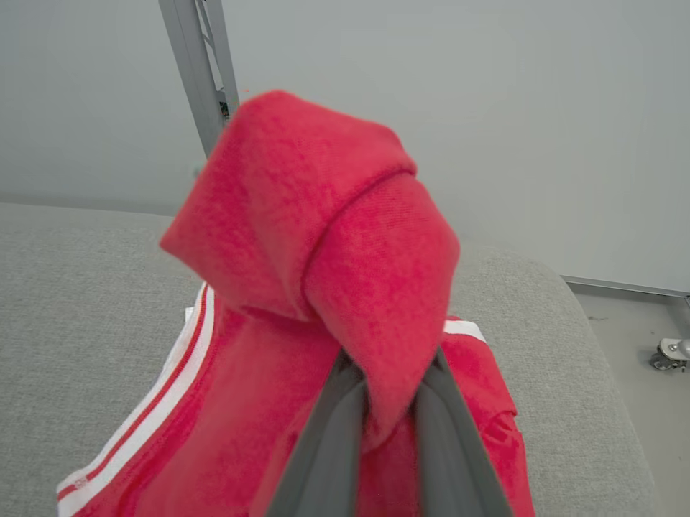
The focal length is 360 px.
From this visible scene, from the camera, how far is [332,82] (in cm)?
48.0

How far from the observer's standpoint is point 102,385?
0.781 feet

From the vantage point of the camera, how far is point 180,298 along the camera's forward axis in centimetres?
28.8

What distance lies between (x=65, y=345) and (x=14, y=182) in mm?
568

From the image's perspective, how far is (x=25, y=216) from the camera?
1.130 ft

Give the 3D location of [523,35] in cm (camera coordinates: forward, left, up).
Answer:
(39.8, -21.4, 27.0)

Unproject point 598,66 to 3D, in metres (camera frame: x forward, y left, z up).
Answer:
(0.408, -0.321, 0.245)

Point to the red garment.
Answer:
(315, 215)

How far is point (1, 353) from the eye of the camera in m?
0.25

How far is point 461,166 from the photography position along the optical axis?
55.8 cm

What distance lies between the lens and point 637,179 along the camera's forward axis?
524 millimetres

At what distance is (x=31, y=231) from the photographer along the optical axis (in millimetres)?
329

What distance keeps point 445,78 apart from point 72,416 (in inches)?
19.72

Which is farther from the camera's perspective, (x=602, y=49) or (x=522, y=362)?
(x=602, y=49)

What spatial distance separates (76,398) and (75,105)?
474 millimetres

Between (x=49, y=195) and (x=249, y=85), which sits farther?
(x=49, y=195)

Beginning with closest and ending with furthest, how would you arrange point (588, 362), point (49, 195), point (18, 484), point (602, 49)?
point (18, 484) < point (588, 362) < point (602, 49) < point (49, 195)

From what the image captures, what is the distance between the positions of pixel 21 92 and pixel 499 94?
2.158 ft
